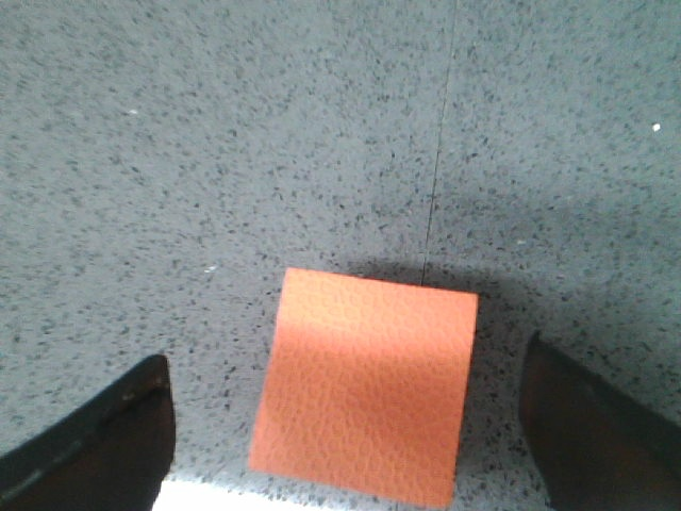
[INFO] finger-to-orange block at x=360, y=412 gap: 0.041 metres.
